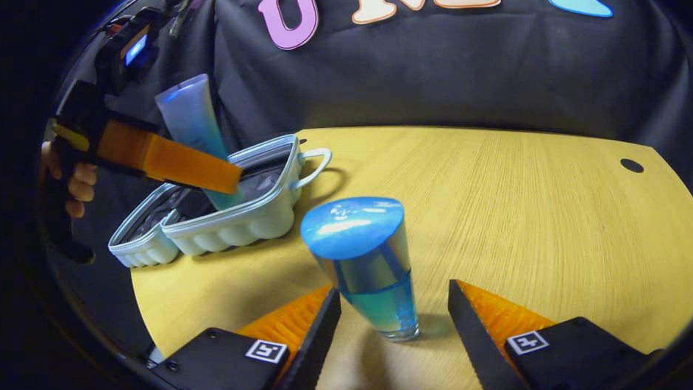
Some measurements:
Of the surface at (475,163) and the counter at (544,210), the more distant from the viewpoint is the surface at (475,163).
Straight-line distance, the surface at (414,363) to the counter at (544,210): 9.6 inches.
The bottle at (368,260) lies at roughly 3.2 inches from the camera.
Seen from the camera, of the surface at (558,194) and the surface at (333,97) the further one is the surface at (333,97).
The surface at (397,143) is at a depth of 19.5 inches.
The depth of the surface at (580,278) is 4.8 inches.
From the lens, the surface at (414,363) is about 5.3 inches away.
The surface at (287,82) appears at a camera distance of 27.3 inches.
